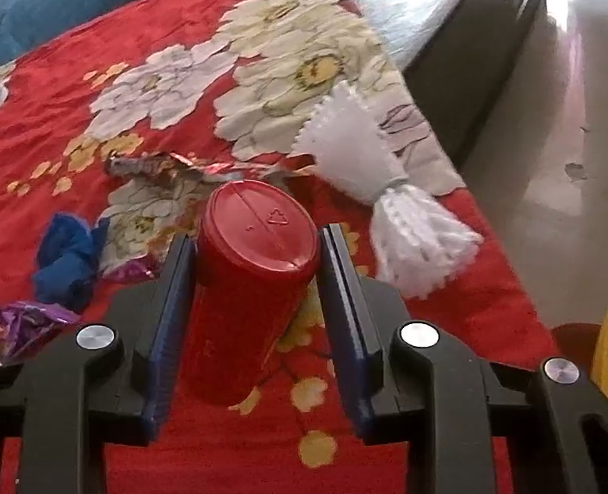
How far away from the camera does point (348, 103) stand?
0.896 ft

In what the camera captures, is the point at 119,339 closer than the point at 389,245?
Yes

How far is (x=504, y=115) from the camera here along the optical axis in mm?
1066

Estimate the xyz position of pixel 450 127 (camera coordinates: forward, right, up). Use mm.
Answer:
(848, 277, 211)

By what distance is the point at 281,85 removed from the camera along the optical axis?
363mm

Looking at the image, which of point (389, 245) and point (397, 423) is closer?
point (397, 423)

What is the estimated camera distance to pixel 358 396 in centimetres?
8.1

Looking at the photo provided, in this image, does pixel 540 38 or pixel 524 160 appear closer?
pixel 524 160

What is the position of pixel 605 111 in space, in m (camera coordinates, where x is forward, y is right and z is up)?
(0.972, 0.743, 0.278)

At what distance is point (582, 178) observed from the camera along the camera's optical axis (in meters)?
0.90

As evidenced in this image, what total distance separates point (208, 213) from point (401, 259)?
11.8cm

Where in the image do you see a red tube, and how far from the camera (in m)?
[250,284], 0.112 m

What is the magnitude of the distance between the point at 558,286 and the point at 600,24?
2.968ft

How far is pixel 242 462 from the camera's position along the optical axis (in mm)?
202

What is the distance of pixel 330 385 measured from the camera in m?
0.21

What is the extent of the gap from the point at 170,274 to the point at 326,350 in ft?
0.45

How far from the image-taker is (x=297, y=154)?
0.29 meters

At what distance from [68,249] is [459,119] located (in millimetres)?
787
